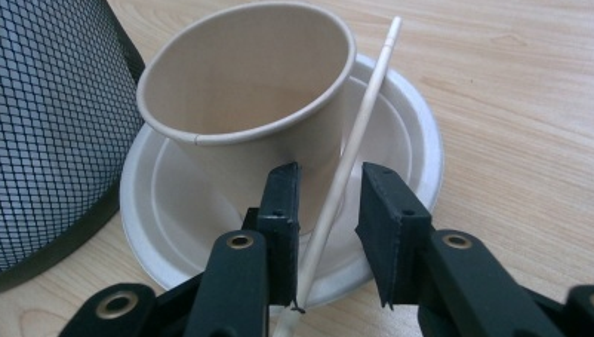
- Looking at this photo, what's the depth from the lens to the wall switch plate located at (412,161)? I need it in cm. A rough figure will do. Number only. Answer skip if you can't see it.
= skip
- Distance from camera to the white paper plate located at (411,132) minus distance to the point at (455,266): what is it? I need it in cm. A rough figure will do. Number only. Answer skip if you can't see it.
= 8
